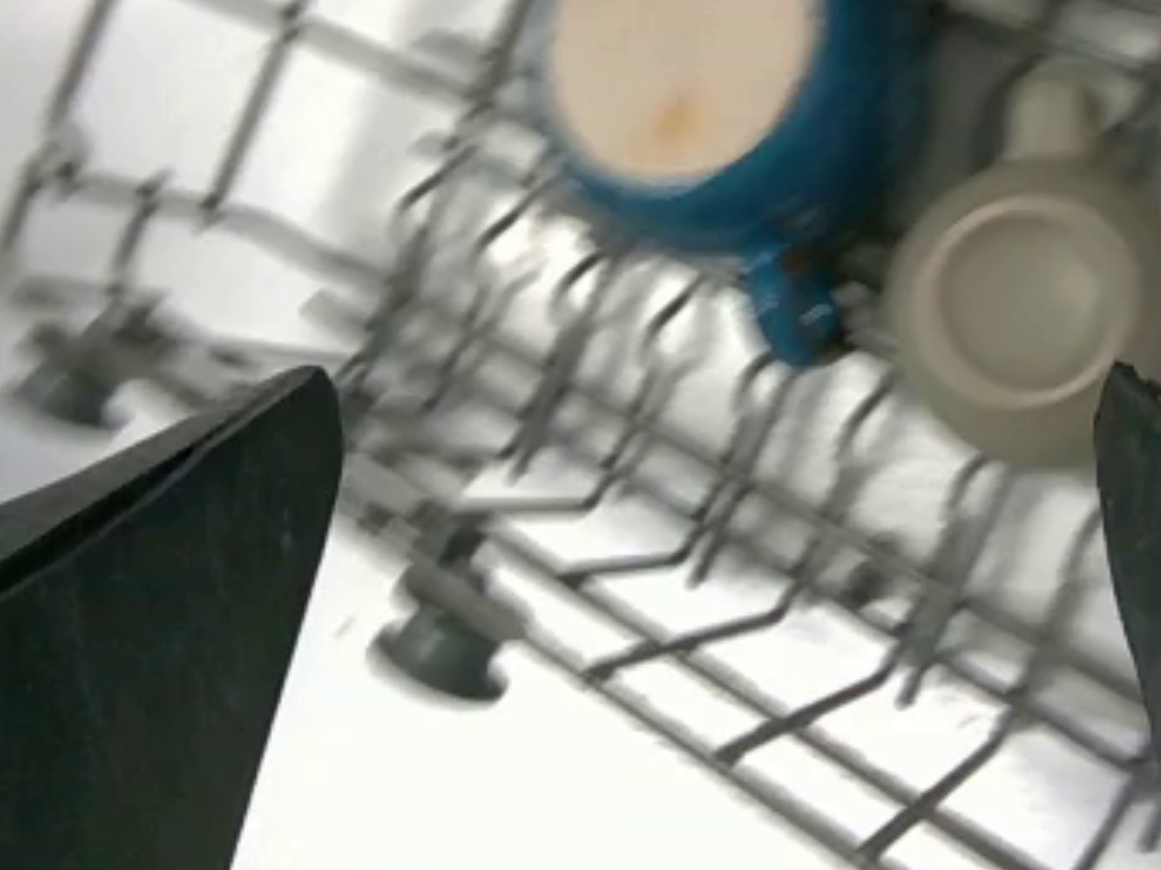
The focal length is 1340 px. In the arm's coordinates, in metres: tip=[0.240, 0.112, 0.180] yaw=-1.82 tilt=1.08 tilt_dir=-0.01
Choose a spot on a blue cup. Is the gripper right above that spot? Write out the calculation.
Blue cup: pixel (726, 49)
Spot straight below the gripper: (975, 418)
Gap right in the picture ≈ -0.048 m
Gap up in the picture ≈ 0.074 m
Picture right, in the arm's axes = (cos(yaw), sin(yaw)) = (cos(-1.82), sin(-1.82)) = (-0.247, -0.969)
Picture up, in the arm's axes = (-sin(yaw), cos(yaw)) = (0.969, -0.247)
Move = gap right * picture right + gap up * picture up = -0.048 * (-0.247, -0.969) + 0.074 * (0.969, -0.247) = (0.084, 0.028) m
Goal = tip + move = (0.240, 0.112) + (0.084, 0.028) = (0.324, 0.140) m
Length of the move = sqrt(0.084^2 + 0.028^2) = 0.089 m
Lined up (within 0.02 m)? 0.089 >= 0.02, so no
